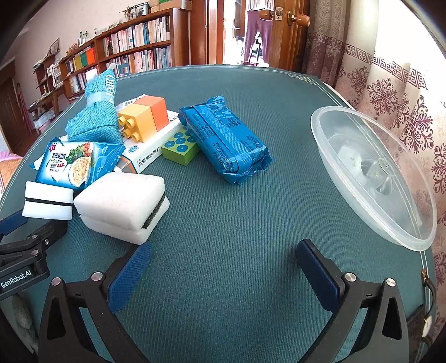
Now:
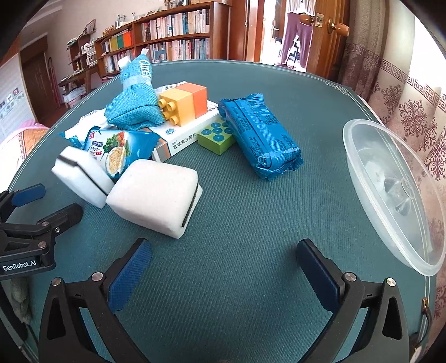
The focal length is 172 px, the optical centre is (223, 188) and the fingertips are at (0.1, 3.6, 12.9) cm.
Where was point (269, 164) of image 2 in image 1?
[236, 168]
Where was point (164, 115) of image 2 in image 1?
[126, 133]
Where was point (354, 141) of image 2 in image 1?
[324, 129]
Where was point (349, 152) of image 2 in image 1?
[319, 141]
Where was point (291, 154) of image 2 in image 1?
[258, 153]
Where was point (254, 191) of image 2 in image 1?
[225, 198]
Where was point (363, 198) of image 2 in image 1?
[340, 185]
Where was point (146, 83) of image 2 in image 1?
[109, 101]
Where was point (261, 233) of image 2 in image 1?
[238, 240]
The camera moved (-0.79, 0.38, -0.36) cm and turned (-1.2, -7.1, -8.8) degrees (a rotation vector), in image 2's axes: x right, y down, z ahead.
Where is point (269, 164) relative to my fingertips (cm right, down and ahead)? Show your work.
In image 1: (236, 168)
Lens distortion: small
Corrected for the turn = (236, 168) rotated by (1.2, 7.1, 8.8) degrees = (261, 168)
Parallax in x = 261 - 269 = -8 px, too small to triangulate
Depth by eye ~ 13.3 cm
Right of the camera = (x - centre x) * depth / focal length = (269 - 223) * 13.3 / 172 = 3.6 cm
Down from the camera = (y - centre y) * depth / focal length = (164 - 188) * 13.3 / 172 = -1.9 cm
From the fingertips = (right, down, depth) - fingertips = (3.6, -1.9, 13.3) - (0.1, 3.6, 12.9) = (3.5, -5.5, 0.4) cm
Between the fingers? no
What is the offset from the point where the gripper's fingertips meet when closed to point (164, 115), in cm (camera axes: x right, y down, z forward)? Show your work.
In image 1: (126, 133)
Lens distortion: too large to triangulate
Depth by eye ~ 15.8 cm
Right of the camera ~ -6.1 cm
Down from the camera ~ -7.5 cm
From the fingertips = (right, down, depth) - fingertips = (-6.1, -7.5, 15.8) - (0.1, 3.6, 12.9) = (-6.2, -11.1, 2.9) cm
Between the fingers? no
